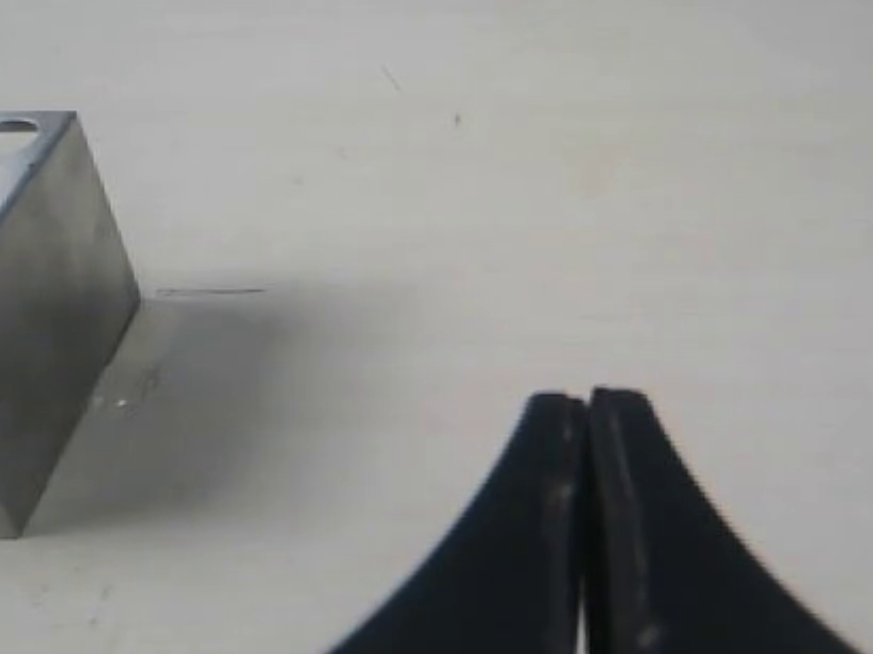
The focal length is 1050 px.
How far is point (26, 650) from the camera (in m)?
0.29
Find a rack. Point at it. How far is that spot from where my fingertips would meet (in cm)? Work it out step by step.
Where the fingertips would meet: at (588, 464), depth ≈ 12.0 cm
Rack: at (11, 303), depth ≈ 31.7 cm
Forward = object depth - fingertip depth = 31.7 - 12.0 = 19.7 cm
Right of the fingertips ≈ -17.4 cm
Down from the fingertips ≈ 0.4 cm
Distance = √(forward² + right² + down²) = √(19.7² + (-17.4)² + 0.4²) = 26.3 cm
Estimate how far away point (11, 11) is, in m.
0.61
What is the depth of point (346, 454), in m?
0.34
